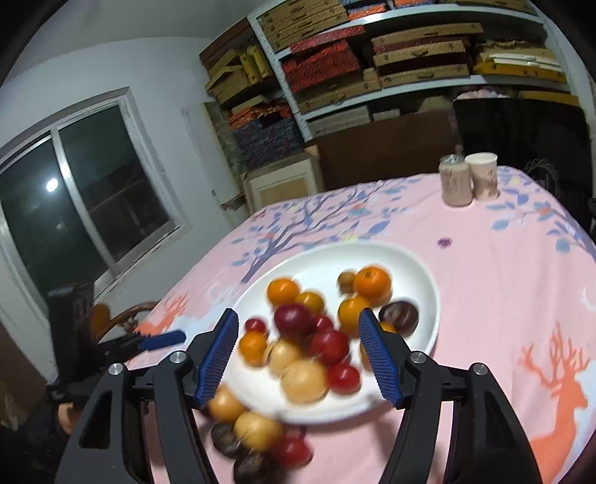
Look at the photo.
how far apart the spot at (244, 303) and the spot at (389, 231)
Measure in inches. Close to 10.8 inches.
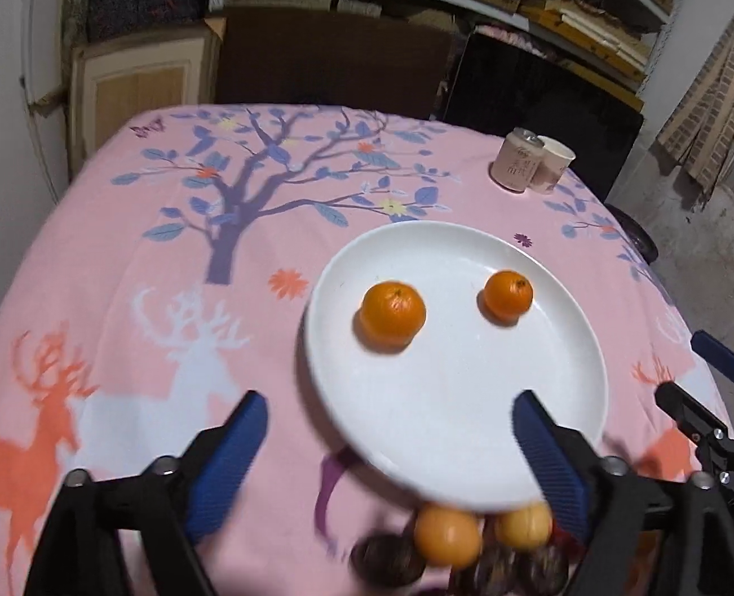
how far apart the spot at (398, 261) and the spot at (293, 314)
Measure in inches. Close to 4.2 inches.
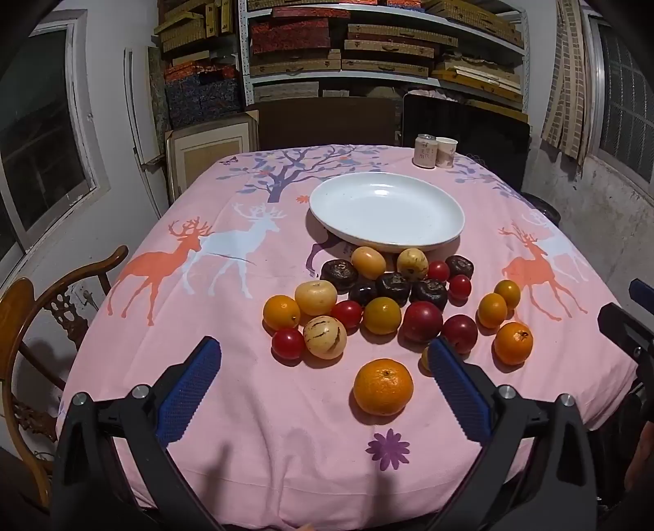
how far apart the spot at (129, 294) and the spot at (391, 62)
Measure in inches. Close to 64.2 inches.
